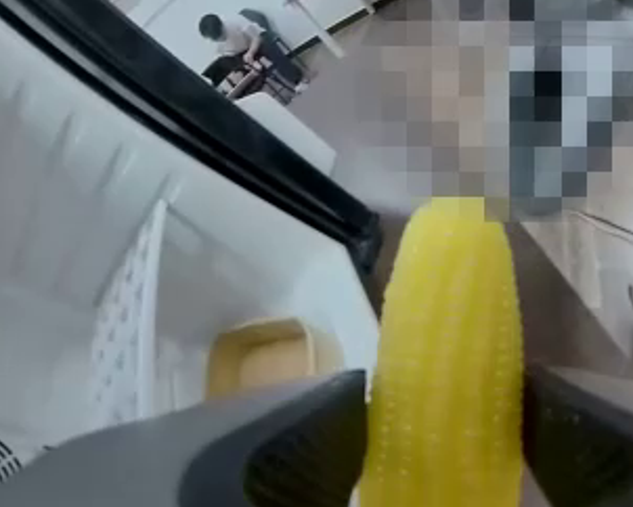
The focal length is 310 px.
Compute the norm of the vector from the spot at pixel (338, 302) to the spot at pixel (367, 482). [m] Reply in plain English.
Between the spot at pixel (338, 302) and the spot at pixel (367, 482), the distance is 0.21 metres.
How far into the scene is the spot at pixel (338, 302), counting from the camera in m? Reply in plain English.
In this image, the depth of the spot at pixel (338, 302) is roughly 0.32 metres.
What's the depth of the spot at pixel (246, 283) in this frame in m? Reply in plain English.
The camera is separated from the spot at pixel (246, 283) by 0.34 metres.
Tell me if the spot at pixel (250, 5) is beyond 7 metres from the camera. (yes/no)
no
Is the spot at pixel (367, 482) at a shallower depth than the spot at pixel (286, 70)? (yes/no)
yes
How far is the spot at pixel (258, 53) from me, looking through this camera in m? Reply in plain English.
The spot at pixel (258, 53) appears at a camera distance of 2.80 metres.
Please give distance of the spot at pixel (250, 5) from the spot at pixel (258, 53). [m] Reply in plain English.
The actual distance between the spot at pixel (250, 5) and the spot at pixel (258, 53) is close to 0.76 metres.
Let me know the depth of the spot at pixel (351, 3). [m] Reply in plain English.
From the viewpoint of this photo, the spot at pixel (351, 3) is 2.65 metres away.
